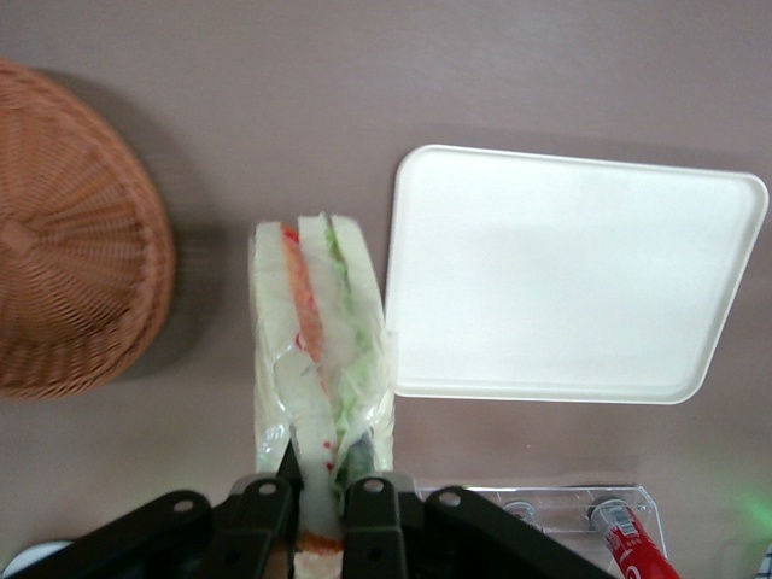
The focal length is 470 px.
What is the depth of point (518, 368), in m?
0.53
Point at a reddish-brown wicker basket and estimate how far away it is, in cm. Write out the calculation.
Pixel: (66, 241)
Edge pixels: (88, 106), (88, 389)
Apparent size = 389 - 106 = 283 px
Physical size: about 24.8 cm
Depth = focal length * physical size / apparent size = 470 * 24.8 / 283 = 41.2 cm
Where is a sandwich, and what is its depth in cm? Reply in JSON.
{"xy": [316, 351], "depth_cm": 15.8}
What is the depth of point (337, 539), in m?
0.12
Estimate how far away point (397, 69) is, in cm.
41.2
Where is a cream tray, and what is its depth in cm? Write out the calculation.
Pixel: (567, 278)
Edge pixels: (562, 401), (584, 159)
Apparent size = sqrt((584 - 562)^2 + (401 - 159)^2) = 243 px
Physical size: about 27.1 cm
Depth = focal length * physical size / apparent size = 470 * 27.1 / 243 = 52.4 cm
